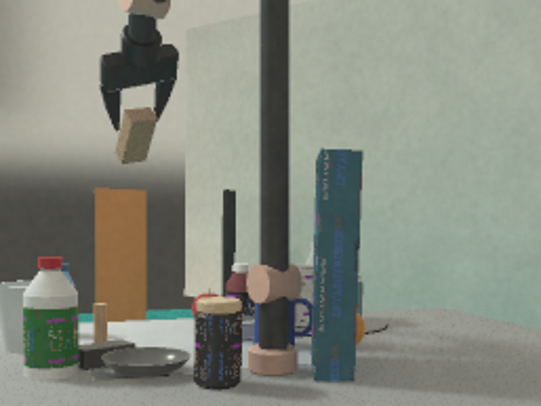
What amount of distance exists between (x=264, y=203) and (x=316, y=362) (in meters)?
0.23

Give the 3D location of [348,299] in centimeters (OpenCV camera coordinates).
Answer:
(10.5, 13.0, 91.2)

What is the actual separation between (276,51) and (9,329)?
57.6 cm

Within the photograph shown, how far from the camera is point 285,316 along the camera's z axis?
3.144 ft

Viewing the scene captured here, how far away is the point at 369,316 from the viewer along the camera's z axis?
148.7cm

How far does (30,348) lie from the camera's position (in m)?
0.92

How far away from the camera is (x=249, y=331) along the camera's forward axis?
3.892ft

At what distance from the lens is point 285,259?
3.143 feet

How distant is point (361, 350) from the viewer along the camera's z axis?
1.13 m

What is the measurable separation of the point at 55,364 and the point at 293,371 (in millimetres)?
316

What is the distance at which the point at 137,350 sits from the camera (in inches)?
39.56

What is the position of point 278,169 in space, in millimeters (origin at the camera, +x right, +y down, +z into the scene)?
(13, -44, 957)

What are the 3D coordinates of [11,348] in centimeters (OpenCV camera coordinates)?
(-39.3, 22.4, 107.7)

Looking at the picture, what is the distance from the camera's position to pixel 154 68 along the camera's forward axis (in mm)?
1191

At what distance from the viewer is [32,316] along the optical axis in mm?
920
